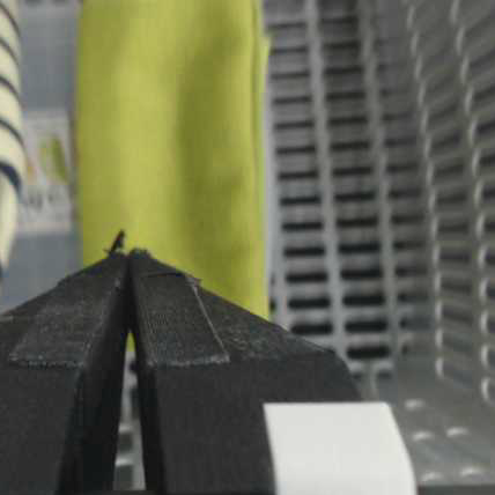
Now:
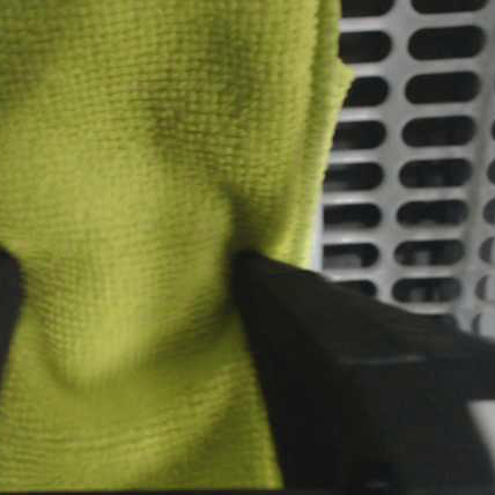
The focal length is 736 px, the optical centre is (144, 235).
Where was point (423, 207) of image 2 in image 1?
[351, 245]
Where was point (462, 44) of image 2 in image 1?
[357, 144]
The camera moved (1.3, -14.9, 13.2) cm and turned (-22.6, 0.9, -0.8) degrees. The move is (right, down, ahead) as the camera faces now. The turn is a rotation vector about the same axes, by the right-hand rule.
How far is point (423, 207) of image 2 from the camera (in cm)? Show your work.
Match in image 1: (351, 245)
Lens distortion: small
Without the rotation = (351, 245) rotated by (22.6, -0.9, 0.8) degrees = (356, -56)
Disparity in y = -56 - 207 = -263 px
Pixels from centre = -56 - 235 = -291 px
Depth = (focal length · move down - pixels from centre · move ahead) / disparity = (736 · (-14.9) - (-291) · 13.2) / (-263) = (-10966.4 - (-3841.2)) / (-263) = -7125.2 / (-263) = 27.1 cm
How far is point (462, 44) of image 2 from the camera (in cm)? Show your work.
Match in image 1: (357, 144)
Lens distortion: small
Without the rotation = (357, 144) rotated by (22.6, -0.9, 0.8) degrees = (377, -179)
Disparity in y = -179 - 44 = -223 px
Pixels from centre = -179 - 235 = -414 px
Depth = (focal length · move down - pixels from centre · move ahead) / disparity = (736 · (-14.9) - (-414) · 13.2) / (-223) = (-10966.4 - (-5464.8)) / (-223) = -5501.6 / (-223) = 24.7 cm
